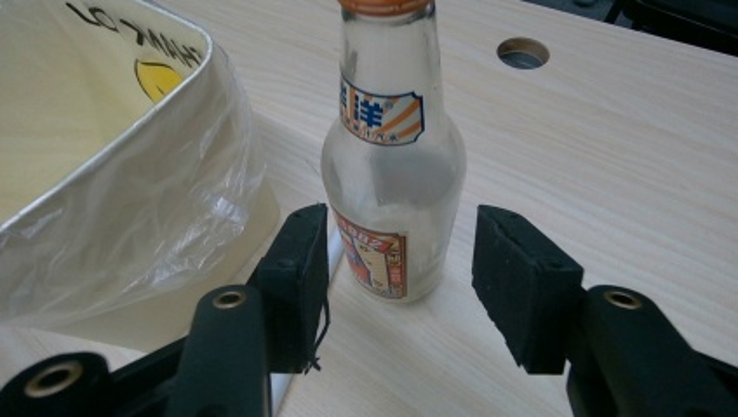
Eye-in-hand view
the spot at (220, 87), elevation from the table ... 13.0 cm
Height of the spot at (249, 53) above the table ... 0.0 cm
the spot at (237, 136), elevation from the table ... 10.4 cm
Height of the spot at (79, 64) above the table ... 9.6 cm
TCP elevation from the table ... 14.7 cm
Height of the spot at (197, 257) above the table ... 7.5 cm
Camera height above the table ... 24.7 cm
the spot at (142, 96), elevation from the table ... 5.9 cm
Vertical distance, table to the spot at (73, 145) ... 5.4 cm
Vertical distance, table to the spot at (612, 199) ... 0.0 cm
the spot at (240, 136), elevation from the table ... 10.2 cm
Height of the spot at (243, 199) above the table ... 8.3 cm
